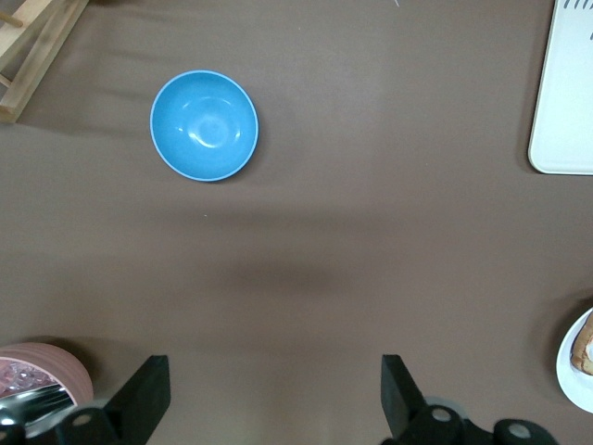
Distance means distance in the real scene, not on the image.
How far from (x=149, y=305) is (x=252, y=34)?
1.385 feet

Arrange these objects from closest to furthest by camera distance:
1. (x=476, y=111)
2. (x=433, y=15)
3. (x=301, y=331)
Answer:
1. (x=433, y=15)
2. (x=476, y=111)
3. (x=301, y=331)

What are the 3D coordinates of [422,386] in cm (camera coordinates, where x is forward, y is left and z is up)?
(60.6, -21.0, -27.1)

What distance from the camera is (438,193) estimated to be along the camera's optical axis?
0.53 metres

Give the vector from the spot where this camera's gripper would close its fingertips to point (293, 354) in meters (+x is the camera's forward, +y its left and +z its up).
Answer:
(0.419, 0.000, -0.146)

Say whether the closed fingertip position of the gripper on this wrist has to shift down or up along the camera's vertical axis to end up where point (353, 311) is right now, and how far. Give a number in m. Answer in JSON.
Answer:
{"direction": "down", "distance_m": 0.071}

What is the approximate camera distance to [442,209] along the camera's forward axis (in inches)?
21.06

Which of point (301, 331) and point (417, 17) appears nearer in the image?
point (417, 17)

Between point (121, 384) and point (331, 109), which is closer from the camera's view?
point (331, 109)

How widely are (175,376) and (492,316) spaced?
0.53 meters

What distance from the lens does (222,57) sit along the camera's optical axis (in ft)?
1.57

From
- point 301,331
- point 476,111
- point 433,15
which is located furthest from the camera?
point 301,331

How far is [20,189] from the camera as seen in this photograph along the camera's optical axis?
510 millimetres

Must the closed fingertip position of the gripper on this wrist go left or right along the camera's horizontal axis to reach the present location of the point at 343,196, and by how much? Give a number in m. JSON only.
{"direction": "right", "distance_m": 0.074}

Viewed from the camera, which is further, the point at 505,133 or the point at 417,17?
the point at 505,133

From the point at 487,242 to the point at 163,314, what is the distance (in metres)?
0.52

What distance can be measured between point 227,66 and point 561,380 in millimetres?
707

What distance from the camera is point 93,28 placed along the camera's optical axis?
1.526ft

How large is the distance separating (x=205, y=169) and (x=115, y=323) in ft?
0.95

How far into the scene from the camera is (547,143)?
20.21 inches

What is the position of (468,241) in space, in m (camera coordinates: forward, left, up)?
(0.548, -0.259, -0.023)

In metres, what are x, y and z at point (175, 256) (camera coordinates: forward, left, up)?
(0.539, 0.187, -0.045)

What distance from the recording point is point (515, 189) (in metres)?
0.53

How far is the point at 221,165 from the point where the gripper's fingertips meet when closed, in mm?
372

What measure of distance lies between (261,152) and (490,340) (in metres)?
0.48

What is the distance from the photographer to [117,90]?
1.585 feet

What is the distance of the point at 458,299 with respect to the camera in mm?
570
